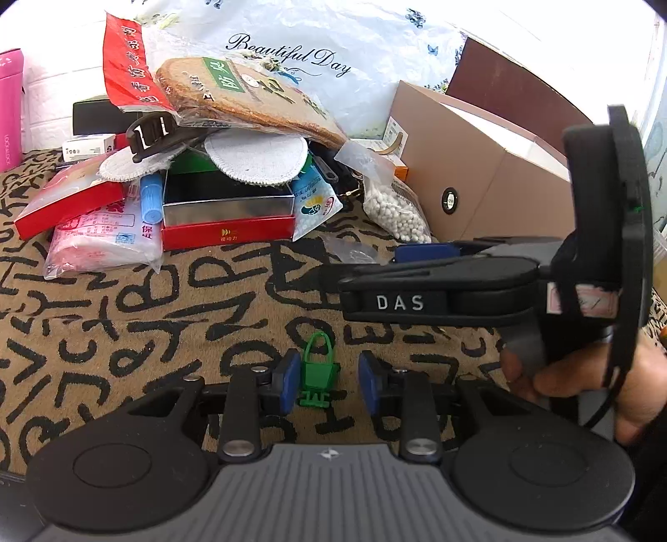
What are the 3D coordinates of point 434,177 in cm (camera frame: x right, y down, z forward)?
(11.0, -10.8, 29.6)

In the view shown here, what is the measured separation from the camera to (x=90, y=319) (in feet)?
0.477

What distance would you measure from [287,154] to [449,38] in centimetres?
36.8

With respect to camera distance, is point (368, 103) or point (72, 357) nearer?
point (72, 357)

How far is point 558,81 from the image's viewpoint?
0.406 metres

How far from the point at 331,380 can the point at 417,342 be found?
68 millimetres

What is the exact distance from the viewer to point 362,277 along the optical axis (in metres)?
0.132

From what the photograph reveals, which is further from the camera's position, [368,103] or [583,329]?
[368,103]

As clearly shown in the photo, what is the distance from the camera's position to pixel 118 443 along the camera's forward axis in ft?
0.168

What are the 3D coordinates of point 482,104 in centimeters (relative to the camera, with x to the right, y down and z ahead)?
(25.7, -29.7, 40.9)

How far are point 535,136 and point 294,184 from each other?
48.3cm

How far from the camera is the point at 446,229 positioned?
0.276 metres

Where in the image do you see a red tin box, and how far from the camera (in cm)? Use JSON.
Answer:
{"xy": [227, 219], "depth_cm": 20.9}

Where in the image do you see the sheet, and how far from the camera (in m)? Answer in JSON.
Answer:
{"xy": [352, 250], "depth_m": 0.246}

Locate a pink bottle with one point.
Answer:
(11, 113)

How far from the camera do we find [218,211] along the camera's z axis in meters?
0.202

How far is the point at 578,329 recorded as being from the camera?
106 millimetres

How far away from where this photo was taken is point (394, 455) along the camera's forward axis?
0.194 feet

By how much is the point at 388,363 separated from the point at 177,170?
215 mm

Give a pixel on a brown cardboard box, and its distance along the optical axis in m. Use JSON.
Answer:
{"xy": [480, 175], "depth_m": 0.227}

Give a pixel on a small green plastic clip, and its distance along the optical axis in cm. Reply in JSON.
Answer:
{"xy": [318, 372], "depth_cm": 14.6}

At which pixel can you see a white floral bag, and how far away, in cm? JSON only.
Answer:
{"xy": [334, 54], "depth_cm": 33.8}

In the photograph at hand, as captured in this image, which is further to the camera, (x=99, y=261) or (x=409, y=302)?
(x=99, y=261)
